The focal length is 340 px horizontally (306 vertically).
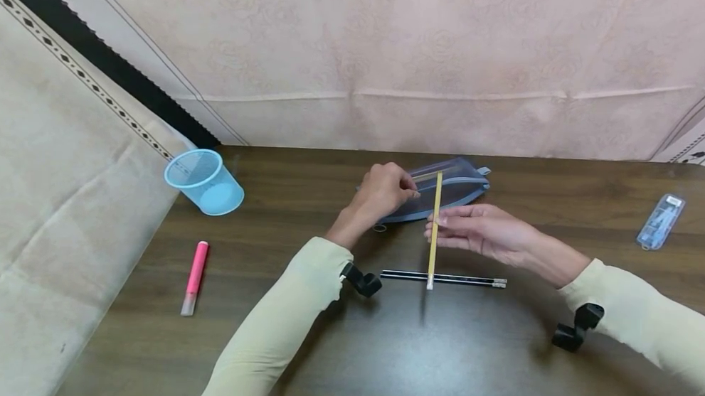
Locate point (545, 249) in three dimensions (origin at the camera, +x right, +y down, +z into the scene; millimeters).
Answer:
(221, 65, 361)

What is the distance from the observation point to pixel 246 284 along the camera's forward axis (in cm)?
54.2

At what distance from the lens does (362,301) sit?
490 mm

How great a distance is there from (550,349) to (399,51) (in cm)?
49.7

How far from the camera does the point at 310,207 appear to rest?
62.1 centimetres

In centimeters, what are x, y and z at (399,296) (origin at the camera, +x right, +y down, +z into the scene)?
(6.8, 16.1, 48.6)

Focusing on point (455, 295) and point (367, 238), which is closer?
point (455, 295)

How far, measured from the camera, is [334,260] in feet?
1.35

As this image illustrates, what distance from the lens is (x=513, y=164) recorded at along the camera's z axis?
2.100 feet

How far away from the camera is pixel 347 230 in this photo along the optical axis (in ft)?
1.40

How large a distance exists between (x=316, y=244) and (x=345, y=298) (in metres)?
0.13

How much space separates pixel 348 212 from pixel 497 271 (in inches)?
9.78

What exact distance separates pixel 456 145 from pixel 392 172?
0.23 m

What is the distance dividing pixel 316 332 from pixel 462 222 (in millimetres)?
269

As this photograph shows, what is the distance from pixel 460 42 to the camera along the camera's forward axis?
436mm

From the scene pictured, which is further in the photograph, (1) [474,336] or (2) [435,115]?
(2) [435,115]

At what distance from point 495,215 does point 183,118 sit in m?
0.59

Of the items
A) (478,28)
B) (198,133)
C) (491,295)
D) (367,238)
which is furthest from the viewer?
(198,133)

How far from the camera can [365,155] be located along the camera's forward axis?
703mm

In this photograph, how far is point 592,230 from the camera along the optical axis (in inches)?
19.89

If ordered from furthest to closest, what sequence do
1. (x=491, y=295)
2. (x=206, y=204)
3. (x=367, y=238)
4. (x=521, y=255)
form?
1. (x=206, y=204)
2. (x=367, y=238)
3. (x=491, y=295)
4. (x=521, y=255)

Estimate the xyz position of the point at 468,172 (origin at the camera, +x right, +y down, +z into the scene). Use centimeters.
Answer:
(20.9, -5.1, 59.1)

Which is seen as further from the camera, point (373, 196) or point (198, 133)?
point (198, 133)
